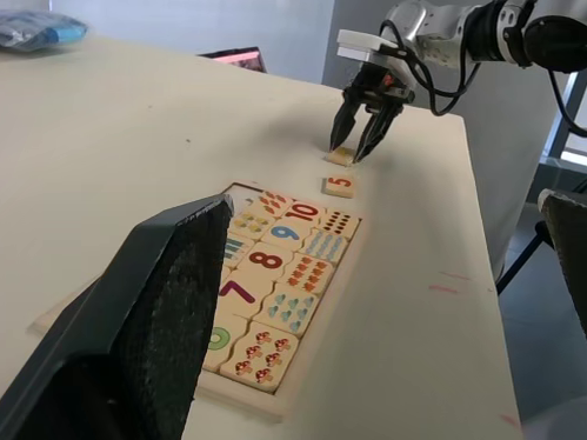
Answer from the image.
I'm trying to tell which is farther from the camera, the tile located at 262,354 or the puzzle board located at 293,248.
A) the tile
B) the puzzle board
B
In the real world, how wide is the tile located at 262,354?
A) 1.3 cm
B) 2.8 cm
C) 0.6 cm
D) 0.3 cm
B
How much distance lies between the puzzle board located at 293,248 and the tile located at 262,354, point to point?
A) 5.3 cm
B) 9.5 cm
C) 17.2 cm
B
